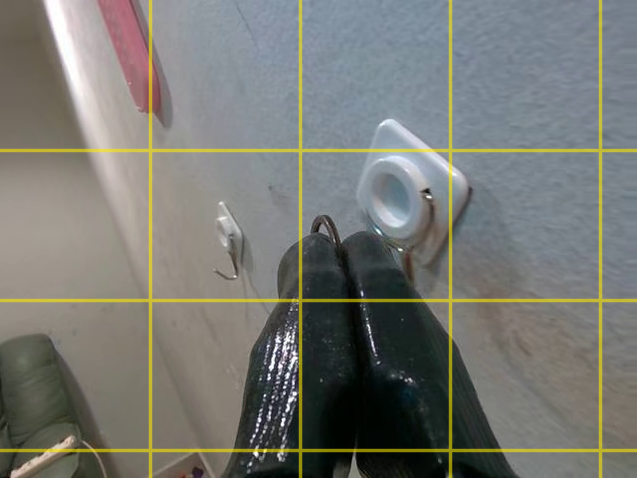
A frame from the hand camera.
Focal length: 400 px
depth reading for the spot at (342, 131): 16.1 centimetres
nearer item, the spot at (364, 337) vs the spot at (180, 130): the spot at (364, 337)
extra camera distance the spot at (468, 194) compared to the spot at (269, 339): 5.7 centimetres
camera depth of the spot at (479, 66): 10.3 centimetres
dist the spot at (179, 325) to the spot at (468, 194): 78.6 centimetres
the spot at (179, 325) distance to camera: 80.9 centimetres
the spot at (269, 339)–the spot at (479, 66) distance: 8.7 centimetres
